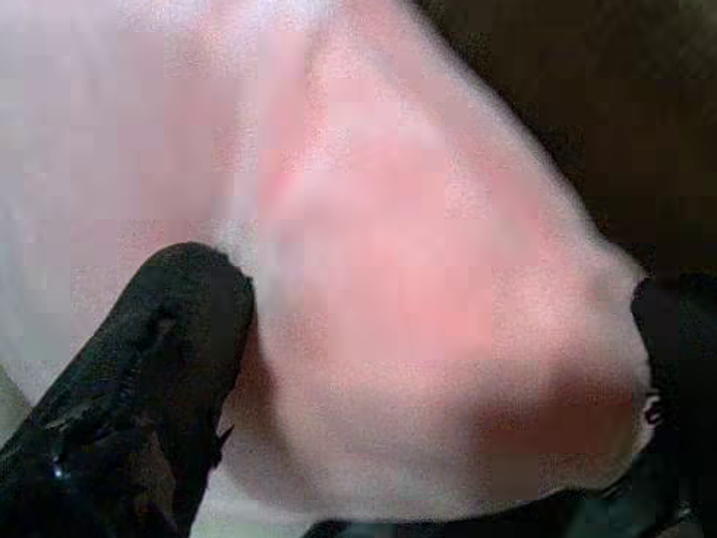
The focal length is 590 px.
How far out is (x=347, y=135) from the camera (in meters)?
0.093

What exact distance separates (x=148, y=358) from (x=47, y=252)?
0.089 metres

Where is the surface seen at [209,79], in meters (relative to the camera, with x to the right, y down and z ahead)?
(-0.026, -0.034, 0.106)

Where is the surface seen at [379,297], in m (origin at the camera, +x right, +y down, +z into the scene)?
(0.003, 0.004, 0.088)

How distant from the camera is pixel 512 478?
0.085 m

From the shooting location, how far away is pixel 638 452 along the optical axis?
0.087 m

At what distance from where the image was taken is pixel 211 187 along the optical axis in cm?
11.1

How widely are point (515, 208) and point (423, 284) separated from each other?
0.68 inches

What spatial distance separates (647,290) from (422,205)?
0.037m

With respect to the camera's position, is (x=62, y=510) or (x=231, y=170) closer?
(x=62, y=510)

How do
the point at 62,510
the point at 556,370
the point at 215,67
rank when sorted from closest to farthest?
the point at 62,510, the point at 556,370, the point at 215,67

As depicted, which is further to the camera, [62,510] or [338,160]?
[338,160]

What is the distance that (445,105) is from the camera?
0.292 ft

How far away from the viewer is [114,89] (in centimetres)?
11.7

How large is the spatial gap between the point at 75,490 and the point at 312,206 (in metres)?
0.051

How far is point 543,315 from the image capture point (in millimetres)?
82

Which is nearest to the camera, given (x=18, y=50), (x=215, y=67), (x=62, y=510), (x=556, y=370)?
(x=62, y=510)

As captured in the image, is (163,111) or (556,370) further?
(163,111)

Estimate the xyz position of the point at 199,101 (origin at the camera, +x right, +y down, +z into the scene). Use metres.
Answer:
(-0.029, -0.030, 0.108)

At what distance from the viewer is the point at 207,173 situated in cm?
11.1

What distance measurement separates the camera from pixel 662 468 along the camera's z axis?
0.087 metres

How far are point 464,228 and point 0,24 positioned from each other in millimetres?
114
